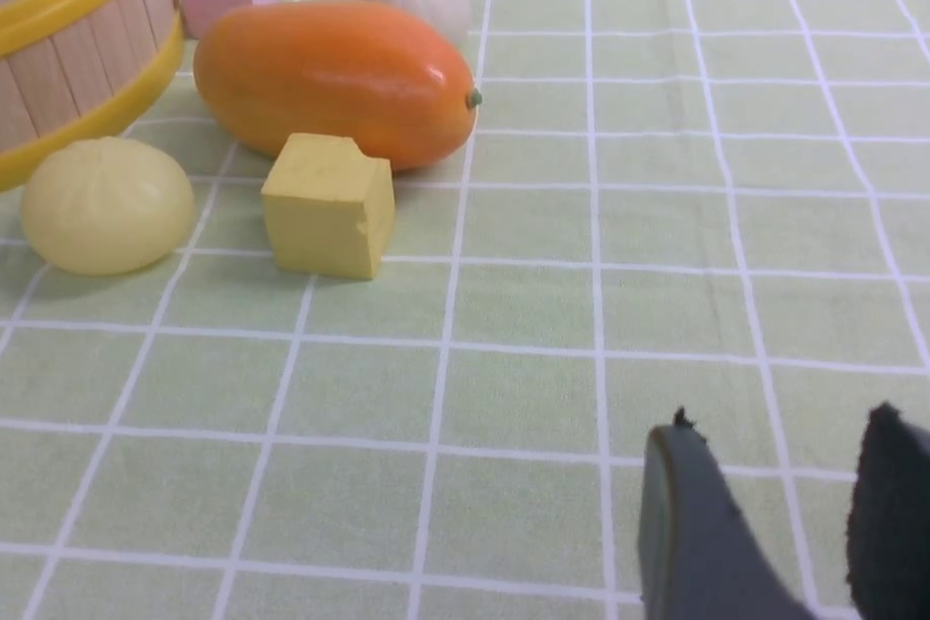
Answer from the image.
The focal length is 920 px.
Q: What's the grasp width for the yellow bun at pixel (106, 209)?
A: roughly 6 cm
